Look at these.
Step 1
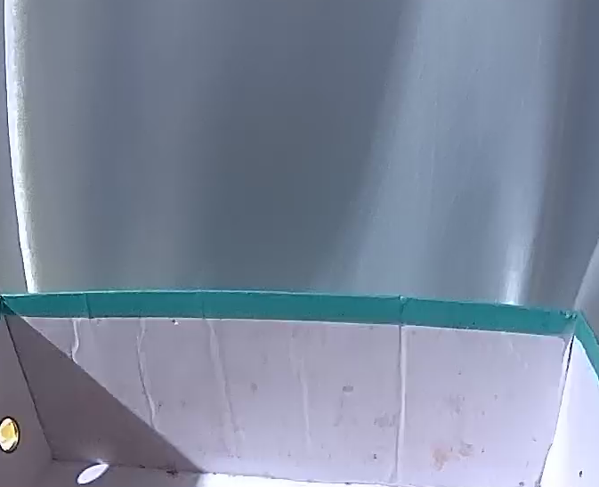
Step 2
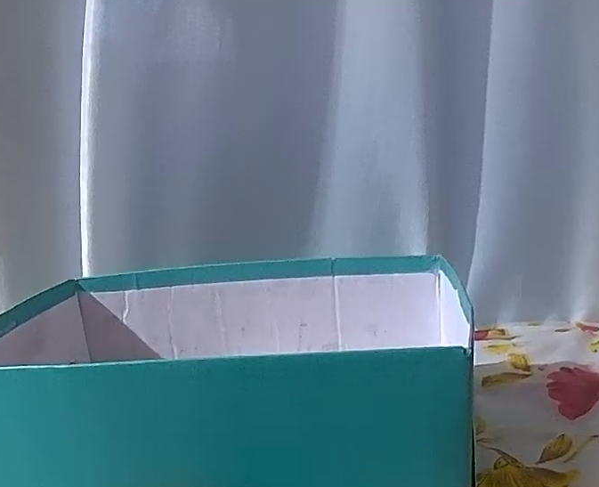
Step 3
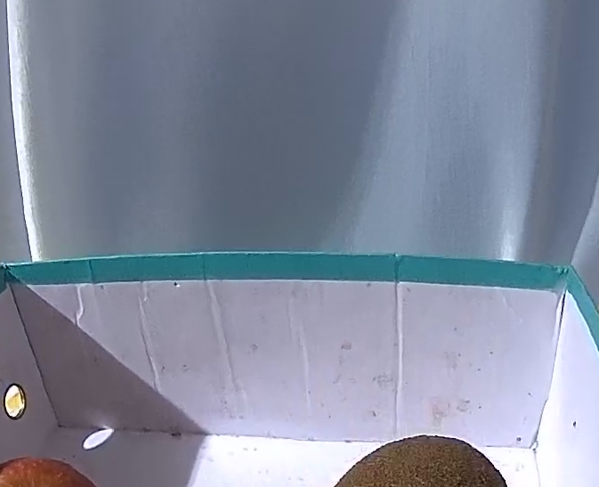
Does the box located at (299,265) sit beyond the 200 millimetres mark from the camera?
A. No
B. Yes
B. Yes
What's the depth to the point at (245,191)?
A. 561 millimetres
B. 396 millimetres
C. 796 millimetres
B. 396 millimetres
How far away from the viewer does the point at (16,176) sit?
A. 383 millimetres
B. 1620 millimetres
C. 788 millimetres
A. 383 millimetres
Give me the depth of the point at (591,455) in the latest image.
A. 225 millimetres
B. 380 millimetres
A. 225 millimetres
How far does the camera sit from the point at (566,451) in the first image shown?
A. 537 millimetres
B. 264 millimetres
B. 264 millimetres
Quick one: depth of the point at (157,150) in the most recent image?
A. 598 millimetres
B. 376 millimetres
B. 376 millimetres
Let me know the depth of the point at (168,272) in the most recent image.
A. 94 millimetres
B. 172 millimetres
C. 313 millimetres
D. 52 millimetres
C. 313 millimetres
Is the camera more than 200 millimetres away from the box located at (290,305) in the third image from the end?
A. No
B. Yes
B. Yes
